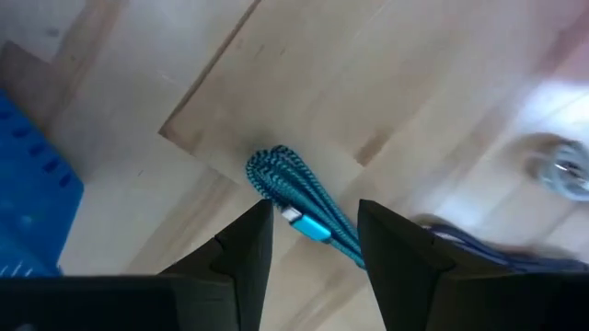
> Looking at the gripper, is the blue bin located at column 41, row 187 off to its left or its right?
Left.
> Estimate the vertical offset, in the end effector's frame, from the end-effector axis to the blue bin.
11 millimeters up.
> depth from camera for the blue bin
103 millimeters.
